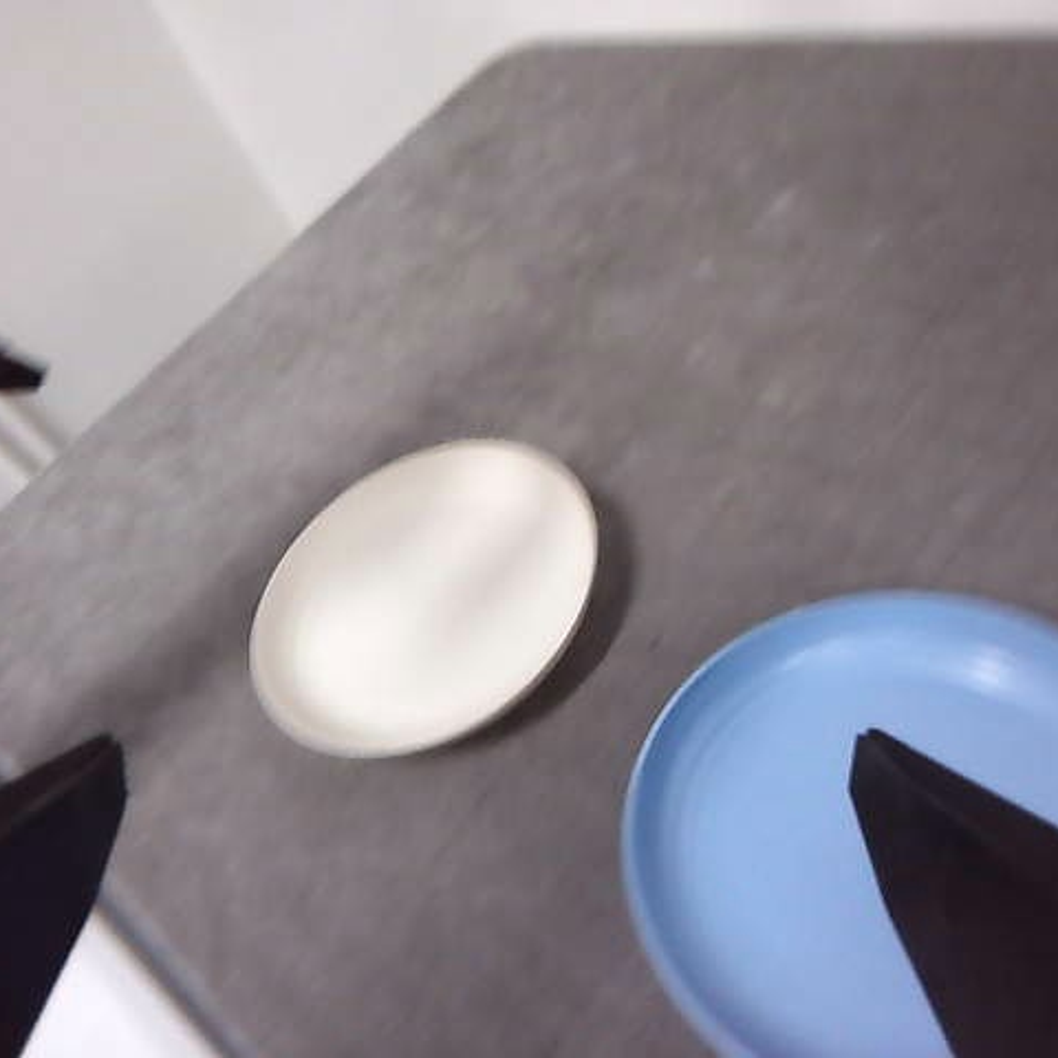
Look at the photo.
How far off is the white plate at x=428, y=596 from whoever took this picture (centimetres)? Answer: About 54.9 centimetres
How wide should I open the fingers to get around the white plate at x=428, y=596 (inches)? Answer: About 7.9 inches
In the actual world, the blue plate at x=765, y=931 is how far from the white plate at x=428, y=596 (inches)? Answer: About 9.9 inches
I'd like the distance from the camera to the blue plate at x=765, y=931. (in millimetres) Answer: About 368 millimetres
